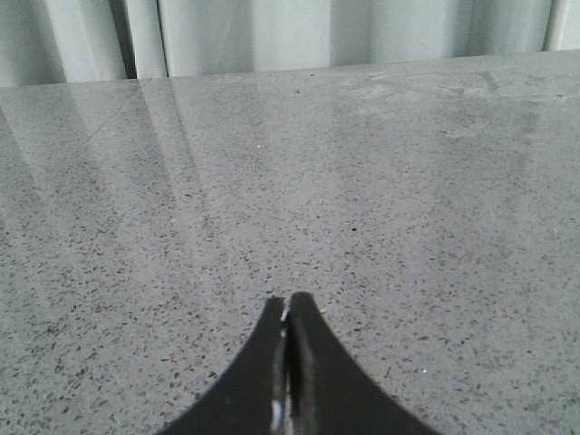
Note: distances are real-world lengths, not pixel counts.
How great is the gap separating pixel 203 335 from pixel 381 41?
536mm

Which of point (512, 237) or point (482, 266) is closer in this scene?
point (482, 266)

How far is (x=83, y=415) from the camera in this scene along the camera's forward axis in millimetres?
174

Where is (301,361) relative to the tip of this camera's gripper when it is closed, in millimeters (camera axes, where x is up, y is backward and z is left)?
(3, 34, 0)

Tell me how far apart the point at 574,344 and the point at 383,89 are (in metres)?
0.385

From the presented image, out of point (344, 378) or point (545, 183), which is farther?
point (545, 183)

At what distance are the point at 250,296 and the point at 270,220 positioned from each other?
71 mm

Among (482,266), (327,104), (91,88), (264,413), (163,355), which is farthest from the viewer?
(91,88)

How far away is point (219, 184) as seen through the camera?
336 mm

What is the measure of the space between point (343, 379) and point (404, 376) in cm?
11.8

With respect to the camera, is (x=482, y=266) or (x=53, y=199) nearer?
(x=482, y=266)

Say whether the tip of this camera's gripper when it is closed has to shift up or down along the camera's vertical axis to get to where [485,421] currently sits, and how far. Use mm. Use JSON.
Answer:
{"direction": "down", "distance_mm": 45}

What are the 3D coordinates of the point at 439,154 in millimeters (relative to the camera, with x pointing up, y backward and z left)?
(42, -356, -121)

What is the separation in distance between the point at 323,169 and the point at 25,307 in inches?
8.50

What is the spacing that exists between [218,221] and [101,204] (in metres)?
0.095

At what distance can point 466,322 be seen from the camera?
20.2 cm

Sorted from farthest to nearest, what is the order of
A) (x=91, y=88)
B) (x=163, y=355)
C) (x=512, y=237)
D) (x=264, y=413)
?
1. (x=91, y=88)
2. (x=512, y=237)
3. (x=163, y=355)
4. (x=264, y=413)

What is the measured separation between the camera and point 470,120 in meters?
0.416

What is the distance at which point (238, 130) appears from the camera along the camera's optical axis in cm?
43.4

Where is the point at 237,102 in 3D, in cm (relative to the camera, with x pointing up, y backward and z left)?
(11.9, -51.2, 5.6)

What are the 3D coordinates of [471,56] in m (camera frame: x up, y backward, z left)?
(0.214, -0.641, -0.263)

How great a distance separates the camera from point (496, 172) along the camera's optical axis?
322 millimetres

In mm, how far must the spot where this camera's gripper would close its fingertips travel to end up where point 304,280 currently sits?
117

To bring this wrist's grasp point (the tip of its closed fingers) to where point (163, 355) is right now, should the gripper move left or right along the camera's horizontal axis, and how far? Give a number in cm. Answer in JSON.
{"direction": "left", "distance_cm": 5.7}

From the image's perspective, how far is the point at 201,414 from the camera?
0.066m

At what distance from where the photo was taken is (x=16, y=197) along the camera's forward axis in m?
0.340

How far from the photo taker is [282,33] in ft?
2.014
